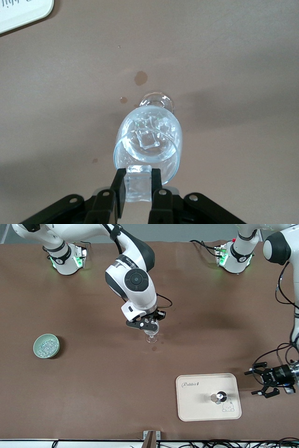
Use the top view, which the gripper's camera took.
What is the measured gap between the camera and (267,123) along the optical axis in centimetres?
35.0

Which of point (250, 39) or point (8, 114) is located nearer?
point (250, 39)

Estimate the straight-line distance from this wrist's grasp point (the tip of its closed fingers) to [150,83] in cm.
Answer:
22.0

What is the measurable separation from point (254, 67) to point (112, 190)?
325 mm

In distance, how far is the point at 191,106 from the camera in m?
0.355

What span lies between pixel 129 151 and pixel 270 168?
33.3 cm

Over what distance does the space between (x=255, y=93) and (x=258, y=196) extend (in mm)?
233

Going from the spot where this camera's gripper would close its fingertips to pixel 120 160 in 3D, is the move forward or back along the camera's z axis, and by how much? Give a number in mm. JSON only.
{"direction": "forward", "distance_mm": 29}

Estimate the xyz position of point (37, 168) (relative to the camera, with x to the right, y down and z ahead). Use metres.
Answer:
(-0.268, 0.131, 0.424)

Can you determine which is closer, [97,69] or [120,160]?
[120,160]

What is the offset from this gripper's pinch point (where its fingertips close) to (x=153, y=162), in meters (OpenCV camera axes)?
(0.014, -0.004, 0.036)

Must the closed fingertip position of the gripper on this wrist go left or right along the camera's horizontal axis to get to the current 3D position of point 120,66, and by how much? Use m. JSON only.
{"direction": "left", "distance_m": 0.047}

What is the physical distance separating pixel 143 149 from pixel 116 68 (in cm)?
19.9

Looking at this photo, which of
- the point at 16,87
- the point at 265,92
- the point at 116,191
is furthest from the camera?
the point at 16,87

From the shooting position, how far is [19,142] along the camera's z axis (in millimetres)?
410

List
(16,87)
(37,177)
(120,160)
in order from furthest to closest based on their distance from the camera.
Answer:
(37,177)
(16,87)
(120,160)

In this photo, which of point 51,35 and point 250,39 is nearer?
point 250,39

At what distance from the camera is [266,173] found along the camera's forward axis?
37.7 centimetres

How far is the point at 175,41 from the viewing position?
0.326m

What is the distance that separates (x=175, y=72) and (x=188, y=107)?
73 mm

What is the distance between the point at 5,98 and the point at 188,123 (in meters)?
0.391

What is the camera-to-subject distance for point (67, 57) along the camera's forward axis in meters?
0.350

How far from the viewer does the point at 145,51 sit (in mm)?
335

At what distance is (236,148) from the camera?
36.9cm

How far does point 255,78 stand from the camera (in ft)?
1.084

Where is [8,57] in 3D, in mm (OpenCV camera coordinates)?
(-286, -111, 359)

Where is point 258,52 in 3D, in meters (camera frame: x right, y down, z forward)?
(0.193, -0.106, 0.319)
